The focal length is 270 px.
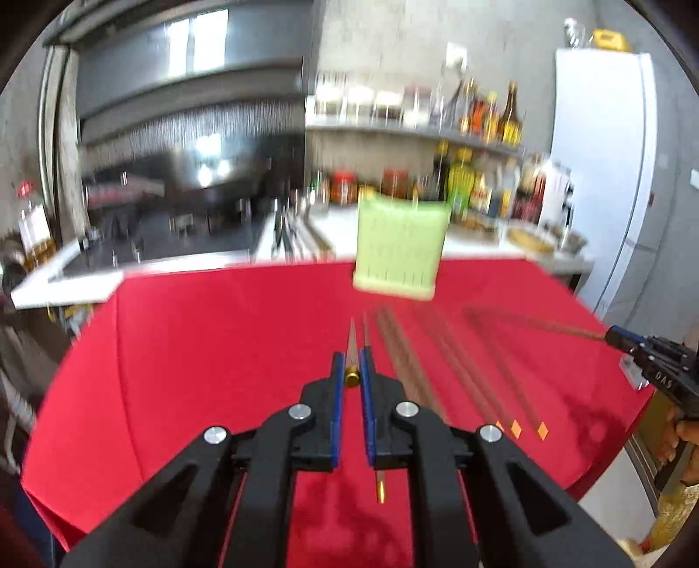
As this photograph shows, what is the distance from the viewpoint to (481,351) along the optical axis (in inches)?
12.89

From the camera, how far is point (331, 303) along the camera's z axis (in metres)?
0.40

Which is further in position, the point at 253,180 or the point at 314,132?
the point at 314,132

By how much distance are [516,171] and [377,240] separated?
0.82 m

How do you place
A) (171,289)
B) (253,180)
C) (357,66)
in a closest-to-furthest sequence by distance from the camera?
(171,289) < (253,180) < (357,66)

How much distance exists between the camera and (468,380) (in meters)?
0.28

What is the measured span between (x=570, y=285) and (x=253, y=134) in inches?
51.48

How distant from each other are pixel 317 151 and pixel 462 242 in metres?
0.54

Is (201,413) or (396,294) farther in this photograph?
(396,294)

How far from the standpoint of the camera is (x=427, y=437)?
6.5 cm

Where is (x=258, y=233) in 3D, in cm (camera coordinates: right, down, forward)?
(-22.0, -14.9, 62.2)

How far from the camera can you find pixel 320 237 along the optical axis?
62.6 cm

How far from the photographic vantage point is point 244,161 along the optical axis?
0.73 m

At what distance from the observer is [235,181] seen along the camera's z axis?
0.53m

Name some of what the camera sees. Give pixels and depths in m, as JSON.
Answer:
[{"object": "loose chopsticks", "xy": [406, 363], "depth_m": 0.307}, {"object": "green holder", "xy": [400, 249], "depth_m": 0.404}, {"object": "red table", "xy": [197, 350], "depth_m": 0.302}]

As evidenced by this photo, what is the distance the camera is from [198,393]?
0.25 metres

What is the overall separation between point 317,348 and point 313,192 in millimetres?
617

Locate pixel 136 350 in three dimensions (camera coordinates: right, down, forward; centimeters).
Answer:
(-29.4, 7.8, 28.3)
